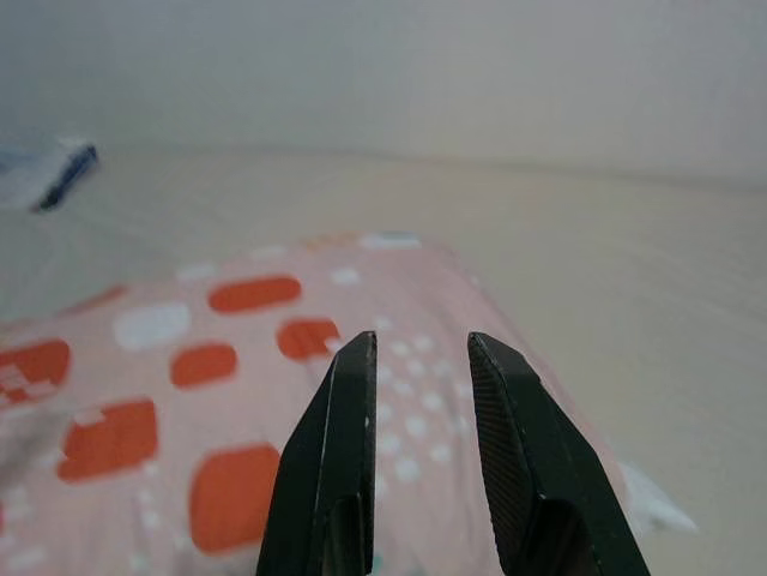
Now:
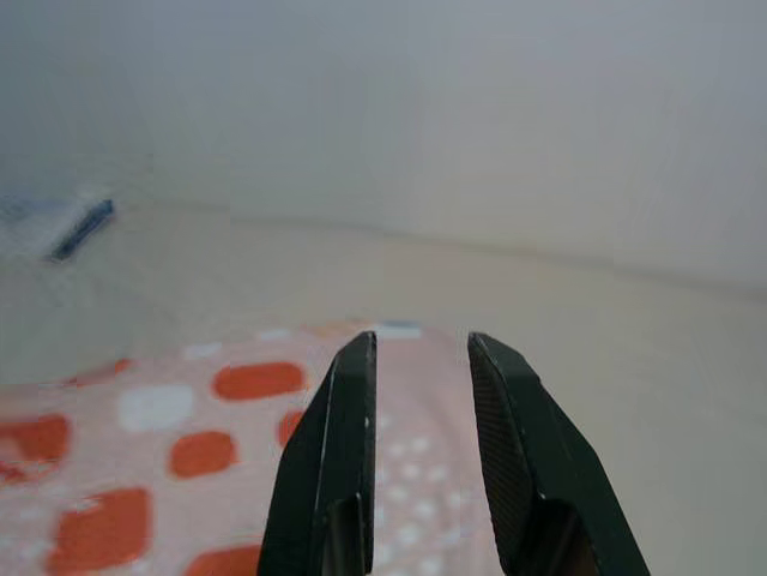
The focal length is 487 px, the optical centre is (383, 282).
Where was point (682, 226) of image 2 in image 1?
[687, 125]
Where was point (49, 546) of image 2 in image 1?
[59, 456]
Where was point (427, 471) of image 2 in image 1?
[432, 367]
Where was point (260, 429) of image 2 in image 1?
[260, 338]
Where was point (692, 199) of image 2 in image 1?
[697, 95]
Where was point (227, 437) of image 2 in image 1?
[227, 347]
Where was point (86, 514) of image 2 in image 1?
[93, 425]
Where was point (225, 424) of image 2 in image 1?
[225, 335]
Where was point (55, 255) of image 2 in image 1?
[43, 204]
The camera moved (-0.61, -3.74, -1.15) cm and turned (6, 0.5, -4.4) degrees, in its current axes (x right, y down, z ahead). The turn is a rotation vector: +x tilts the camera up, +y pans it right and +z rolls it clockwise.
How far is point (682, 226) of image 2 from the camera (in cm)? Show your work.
Match in image 1: (687, 125)
Lens distortion: small
Corrected for the turn = (687, 125) rotated by (-6, -0.5, 4.4) degrees = (683, 203)
Parallax in y = 203 − 226 = -23 px
Pixels from centre = 203 − 282 = -79 px
Depth = (focal length × move down − pixels from centre × move ahead) ÷ parallax = (487 × (-3.74) − (-79) × (-1.15)) ÷ (-23) = (-1821.38 − 90.85) ÷ (-23) = -1912.23 ÷ (-23) = 83.1 cm
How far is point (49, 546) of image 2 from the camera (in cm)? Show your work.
Match in image 1: (59, 456)
Lens distortion: small
Corrected for the turn = (59, 456) rotated by (-6, -0.5, 4.4) degrees = (24, 490)
Parallax in y = 490 − 546 = -56 px
Pixels from centre = 490 − 282 = 208 px
Depth = (focal length × move down − pixels from centre × move ahead) ÷ parallax = (487 × (-3.74) − 208 × (-1.15)) ÷ (-56) = (-1821.38 − (-239.2)) ÷ (-56) = -1582.18 ÷ (-56) = 28.3 cm
